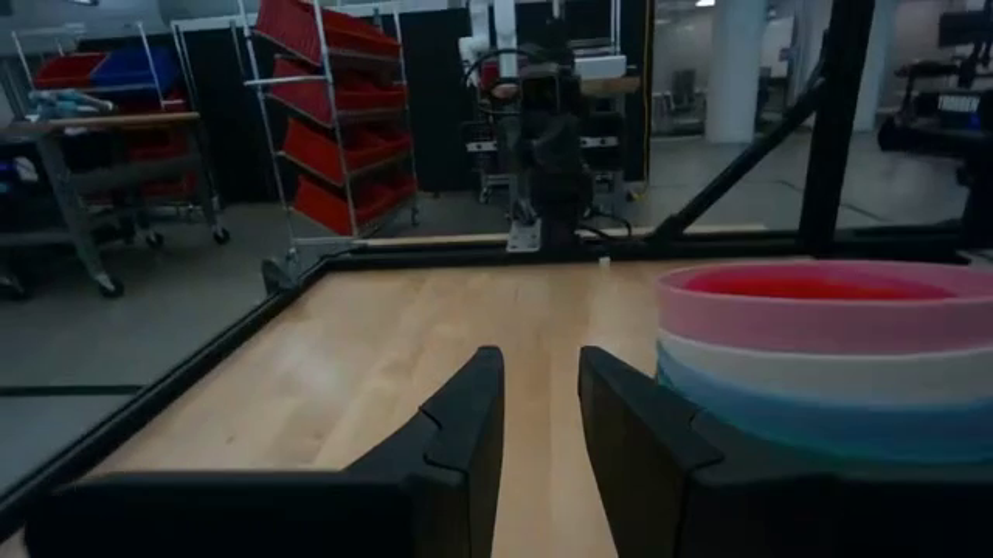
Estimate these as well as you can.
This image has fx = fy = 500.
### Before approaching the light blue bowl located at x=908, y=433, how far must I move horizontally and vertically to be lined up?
Right by 14 centimetres, then down by 6 centimetres

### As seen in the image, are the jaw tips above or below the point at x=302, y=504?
Above

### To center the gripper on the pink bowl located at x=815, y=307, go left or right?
Right

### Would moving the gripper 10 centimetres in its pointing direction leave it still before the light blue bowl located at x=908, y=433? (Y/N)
N

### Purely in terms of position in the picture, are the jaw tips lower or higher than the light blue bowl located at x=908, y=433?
Higher

